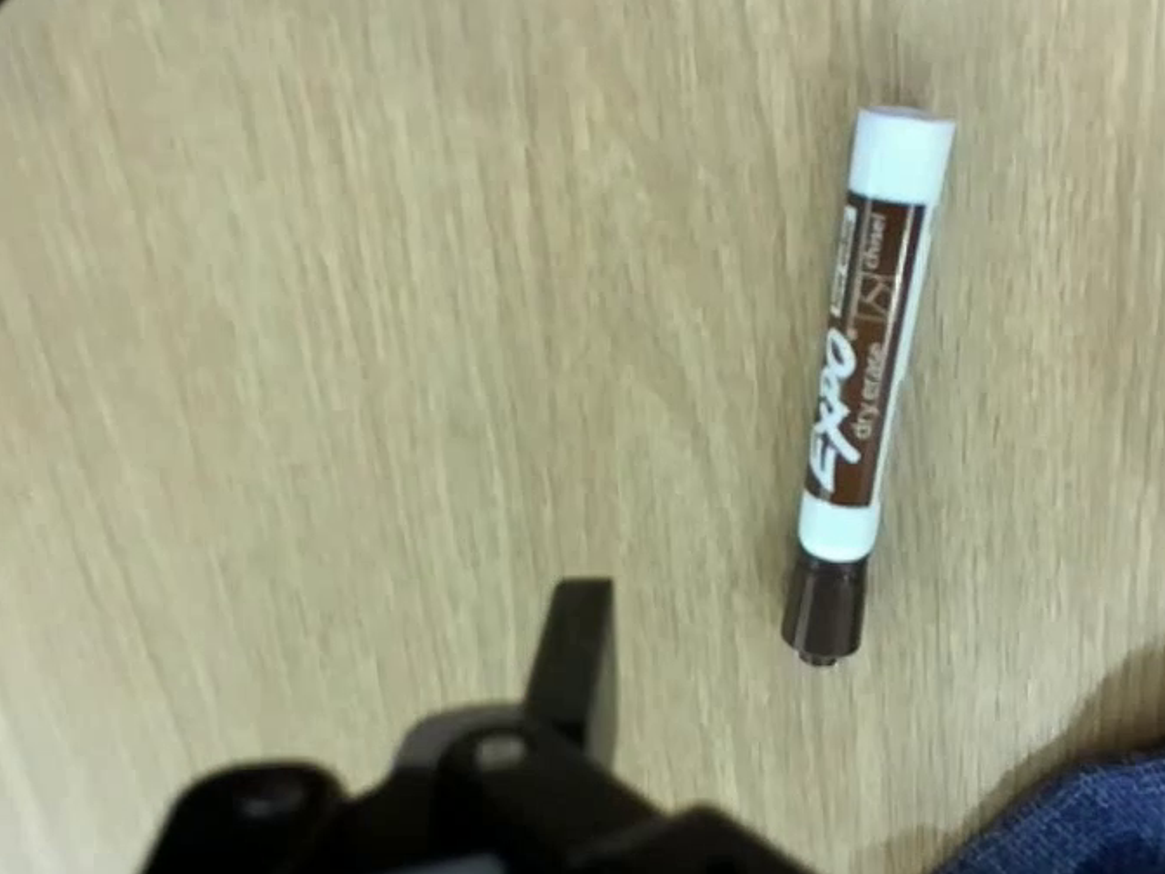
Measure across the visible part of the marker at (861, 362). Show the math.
Real span ≈ 11.6 cm
Edge pixels: (806, 660), (908, 109)
Apparent span = √((908 - 806)² + (660 - 109)²) = 560 px
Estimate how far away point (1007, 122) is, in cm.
24.9
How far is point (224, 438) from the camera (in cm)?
27.6
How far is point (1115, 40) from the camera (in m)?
0.242
